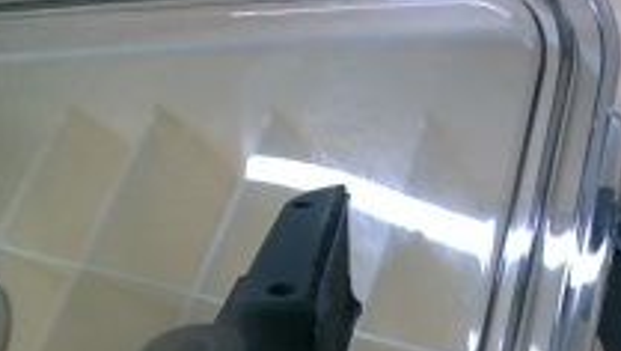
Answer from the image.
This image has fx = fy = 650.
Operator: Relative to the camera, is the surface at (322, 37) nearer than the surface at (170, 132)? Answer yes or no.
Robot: yes
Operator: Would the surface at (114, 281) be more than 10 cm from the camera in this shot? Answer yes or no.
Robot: yes
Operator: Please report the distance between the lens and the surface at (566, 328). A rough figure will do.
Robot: 8 cm from the camera.
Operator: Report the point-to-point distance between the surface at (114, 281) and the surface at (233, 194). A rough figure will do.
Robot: ~5 cm
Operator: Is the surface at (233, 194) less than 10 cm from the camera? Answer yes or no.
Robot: no
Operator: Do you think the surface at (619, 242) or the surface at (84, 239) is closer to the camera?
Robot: I'd say the surface at (619, 242).
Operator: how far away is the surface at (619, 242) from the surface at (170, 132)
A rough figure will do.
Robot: I'd say 17 cm.
